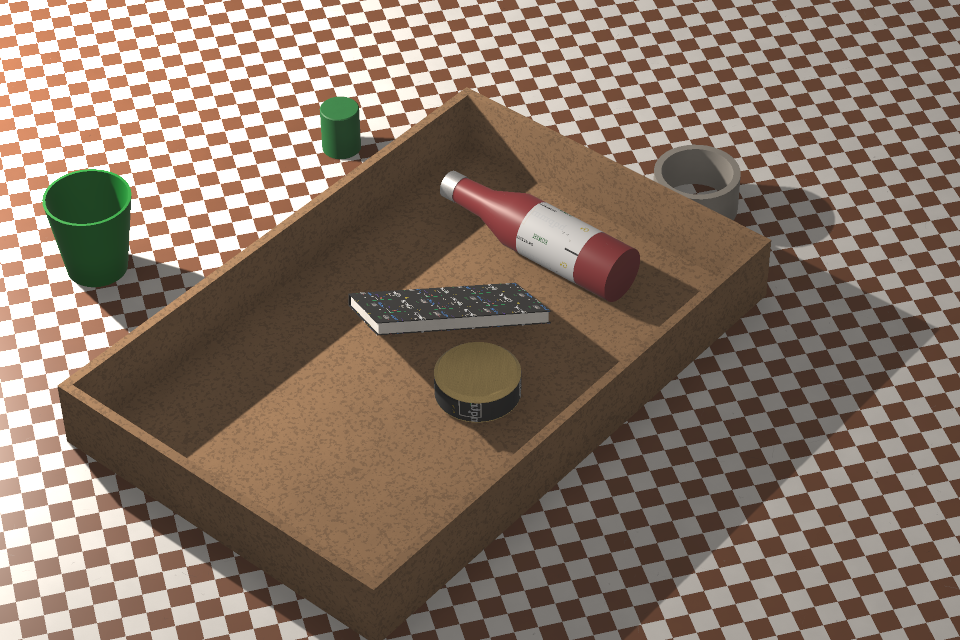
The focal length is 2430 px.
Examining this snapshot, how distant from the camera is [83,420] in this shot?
229.8 centimetres

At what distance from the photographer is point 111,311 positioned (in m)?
2.482

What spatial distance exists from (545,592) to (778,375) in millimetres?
367

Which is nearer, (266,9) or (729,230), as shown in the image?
(729,230)

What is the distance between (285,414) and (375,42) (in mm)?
617

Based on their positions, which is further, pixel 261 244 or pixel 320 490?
pixel 261 244

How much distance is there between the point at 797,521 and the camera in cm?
226.1

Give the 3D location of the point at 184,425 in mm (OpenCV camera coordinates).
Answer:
(-286, 102, 2356)

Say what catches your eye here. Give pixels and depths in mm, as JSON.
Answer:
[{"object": "bottle", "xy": [549, 236], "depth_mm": 2478}, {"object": "book", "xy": [448, 308], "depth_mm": 2383}]

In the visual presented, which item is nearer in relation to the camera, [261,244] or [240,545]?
[240,545]

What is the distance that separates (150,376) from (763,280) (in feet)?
2.049

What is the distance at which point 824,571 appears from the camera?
221.5cm

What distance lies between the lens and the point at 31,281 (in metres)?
2.517

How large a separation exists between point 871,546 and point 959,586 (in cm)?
8.9

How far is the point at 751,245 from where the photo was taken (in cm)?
245.0

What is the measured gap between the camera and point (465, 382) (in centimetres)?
234.6

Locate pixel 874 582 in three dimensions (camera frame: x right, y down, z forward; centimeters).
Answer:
(35.8, 23.8, 220.5)

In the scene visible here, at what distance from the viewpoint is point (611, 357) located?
2421mm
